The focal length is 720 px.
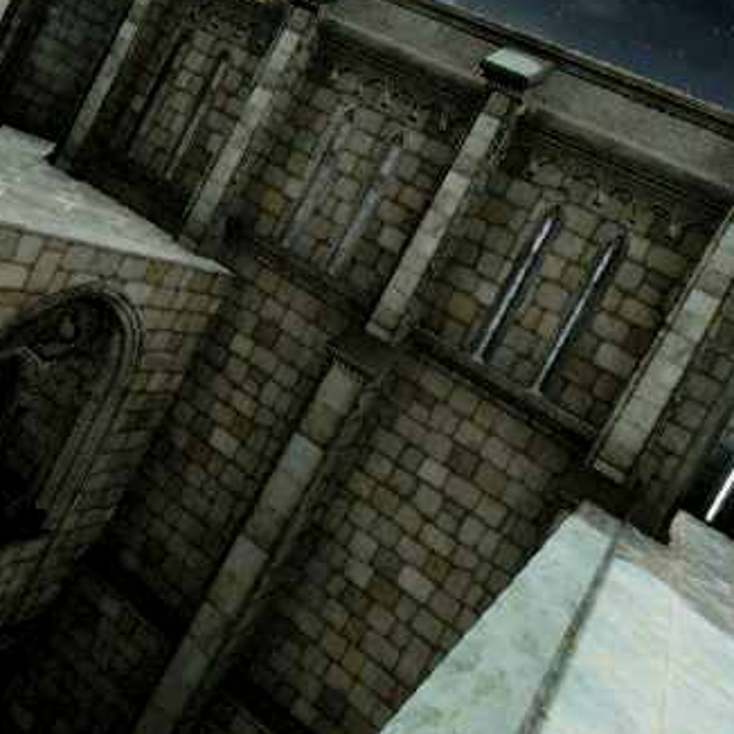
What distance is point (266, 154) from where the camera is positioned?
38.6 ft

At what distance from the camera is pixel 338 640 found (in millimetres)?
11058

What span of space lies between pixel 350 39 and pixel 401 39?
2.68 feet

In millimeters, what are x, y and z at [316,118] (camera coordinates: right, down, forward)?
(-785, -4056, 11412)

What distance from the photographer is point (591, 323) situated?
9.57 meters

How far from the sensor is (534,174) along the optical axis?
32.3 feet

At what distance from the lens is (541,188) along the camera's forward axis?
986 cm

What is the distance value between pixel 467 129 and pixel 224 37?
5.09m

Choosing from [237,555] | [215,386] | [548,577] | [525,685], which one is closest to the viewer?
[525,685]

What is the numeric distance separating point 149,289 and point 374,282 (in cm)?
323

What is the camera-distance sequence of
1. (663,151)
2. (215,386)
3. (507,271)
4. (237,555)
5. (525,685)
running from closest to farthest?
(525,685)
(663,151)
(507,271)
(237,555)
(215,386)

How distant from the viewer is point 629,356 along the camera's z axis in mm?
9348

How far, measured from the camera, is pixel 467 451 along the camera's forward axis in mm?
10244

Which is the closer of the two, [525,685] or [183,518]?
[525,685]

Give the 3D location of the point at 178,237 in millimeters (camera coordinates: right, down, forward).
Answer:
(-3021, -2175, 11976)

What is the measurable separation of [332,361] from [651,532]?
15.8 ft

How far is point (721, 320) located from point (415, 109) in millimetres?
5393

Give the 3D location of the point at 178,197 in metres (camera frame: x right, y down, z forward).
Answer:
(-3.12, -2.92, 12.28)

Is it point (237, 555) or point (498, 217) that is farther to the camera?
point (237, 555)

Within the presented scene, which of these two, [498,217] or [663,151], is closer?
[663,151]

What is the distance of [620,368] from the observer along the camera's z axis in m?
9.40

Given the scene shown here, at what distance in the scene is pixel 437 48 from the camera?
10.4m

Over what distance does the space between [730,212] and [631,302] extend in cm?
169
